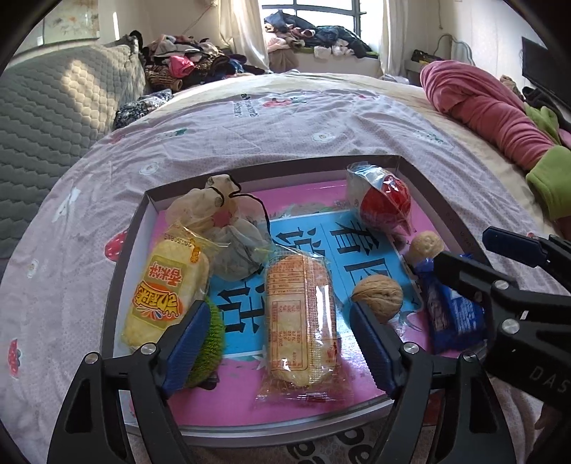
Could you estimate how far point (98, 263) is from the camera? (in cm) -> 18 cm.
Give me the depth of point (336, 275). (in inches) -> 6 in.
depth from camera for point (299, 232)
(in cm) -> 19 cm.
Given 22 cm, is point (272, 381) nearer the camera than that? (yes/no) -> Yes.
